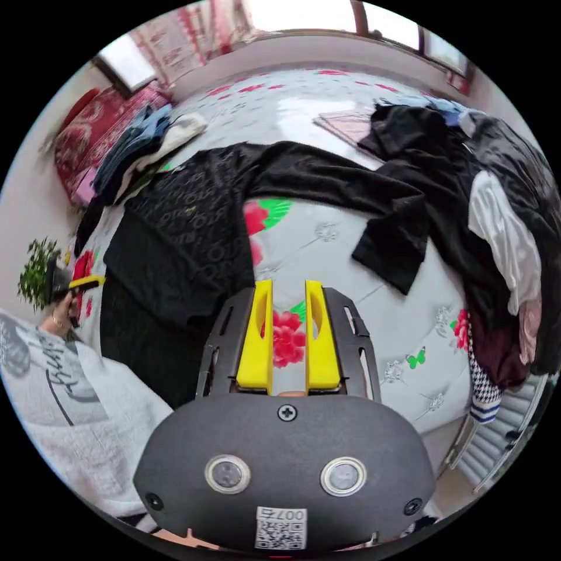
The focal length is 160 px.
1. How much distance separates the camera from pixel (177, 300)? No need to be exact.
Close to 27 cm.
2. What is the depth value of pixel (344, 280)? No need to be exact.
Approximately 22 cm.
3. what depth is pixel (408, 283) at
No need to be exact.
Approximately 20 cm.
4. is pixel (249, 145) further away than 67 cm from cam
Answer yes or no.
no
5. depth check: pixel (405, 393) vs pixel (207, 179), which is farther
The more distant is pixel (207, 179).
